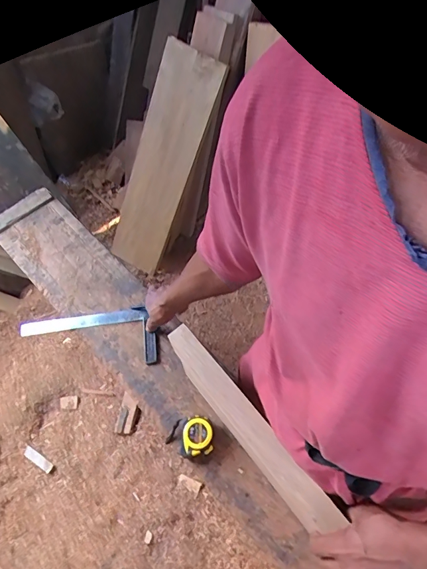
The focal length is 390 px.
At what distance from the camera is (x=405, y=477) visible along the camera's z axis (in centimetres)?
38.8

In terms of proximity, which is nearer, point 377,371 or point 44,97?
point 377,371

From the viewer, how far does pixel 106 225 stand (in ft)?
4.898

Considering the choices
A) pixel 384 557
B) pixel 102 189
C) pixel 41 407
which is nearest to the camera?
pixel 384 557

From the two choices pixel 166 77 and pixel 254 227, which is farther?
pixel 166 77

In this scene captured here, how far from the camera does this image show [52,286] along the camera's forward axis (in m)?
0.882

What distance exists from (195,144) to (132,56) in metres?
0.473

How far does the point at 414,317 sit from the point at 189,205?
4.158 feet

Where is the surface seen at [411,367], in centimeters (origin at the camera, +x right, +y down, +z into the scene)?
(13.3, 5.6, 26.3)

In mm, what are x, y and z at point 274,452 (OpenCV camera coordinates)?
(86, 235, 547)

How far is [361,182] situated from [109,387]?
90.7cm

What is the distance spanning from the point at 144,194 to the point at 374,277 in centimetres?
109.0

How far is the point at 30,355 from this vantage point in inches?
47.55

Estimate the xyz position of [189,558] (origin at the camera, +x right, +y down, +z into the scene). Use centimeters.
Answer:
(-4.8, 54.6, 78.1)

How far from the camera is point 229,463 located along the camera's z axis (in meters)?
0.724

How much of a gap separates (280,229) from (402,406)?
0.534 ft

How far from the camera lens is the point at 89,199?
152.2cm

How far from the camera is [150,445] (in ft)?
2.860

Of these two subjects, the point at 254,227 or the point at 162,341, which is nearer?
the point at 254,227

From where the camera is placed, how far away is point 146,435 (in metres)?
0.887

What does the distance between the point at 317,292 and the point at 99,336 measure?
0.640 meters

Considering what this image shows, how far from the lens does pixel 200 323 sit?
147.8 cm

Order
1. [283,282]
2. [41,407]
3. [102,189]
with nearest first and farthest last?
[283,282] → [41,407] → [102,189]
